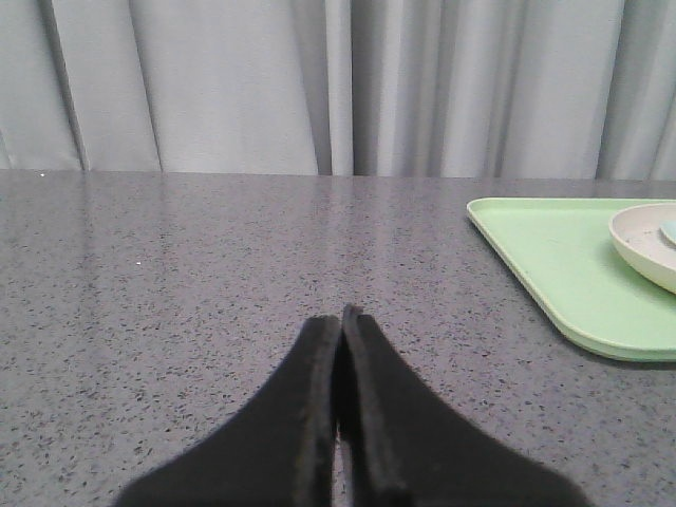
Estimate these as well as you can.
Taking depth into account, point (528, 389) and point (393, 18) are 46.5 cm apart.
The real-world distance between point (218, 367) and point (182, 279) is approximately 11.3 cm.
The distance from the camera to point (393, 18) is 59.4 cm.
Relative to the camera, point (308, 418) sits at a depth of 7.5 cm.
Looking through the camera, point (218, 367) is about 27.1 cm away.
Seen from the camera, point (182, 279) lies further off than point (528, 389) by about 10.9 cm.
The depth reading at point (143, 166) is 64.5 cm.
